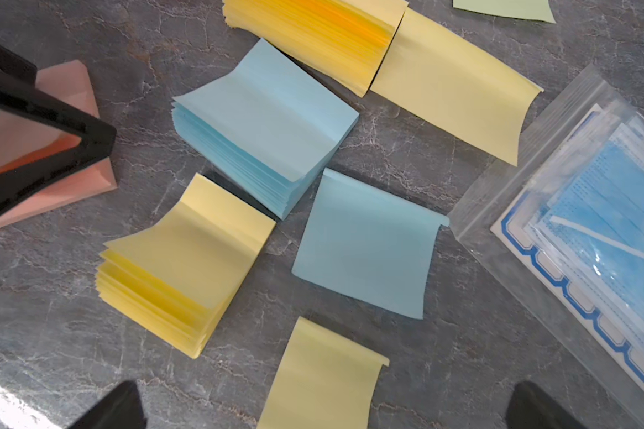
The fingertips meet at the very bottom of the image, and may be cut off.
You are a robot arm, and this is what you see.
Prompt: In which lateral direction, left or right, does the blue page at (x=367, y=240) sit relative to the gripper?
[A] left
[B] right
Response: [B] right

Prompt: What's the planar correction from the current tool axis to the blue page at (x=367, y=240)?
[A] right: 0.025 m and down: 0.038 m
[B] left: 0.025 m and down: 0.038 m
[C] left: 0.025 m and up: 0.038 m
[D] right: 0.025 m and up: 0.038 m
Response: [A] right: 0.025 m and down: 0.038 m

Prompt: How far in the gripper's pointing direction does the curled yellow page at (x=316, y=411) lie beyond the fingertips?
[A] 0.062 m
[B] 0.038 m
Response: [A] 0.062 m

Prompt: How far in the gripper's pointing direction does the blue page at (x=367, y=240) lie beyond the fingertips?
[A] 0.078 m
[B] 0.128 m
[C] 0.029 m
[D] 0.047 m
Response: [B] 0.128 m

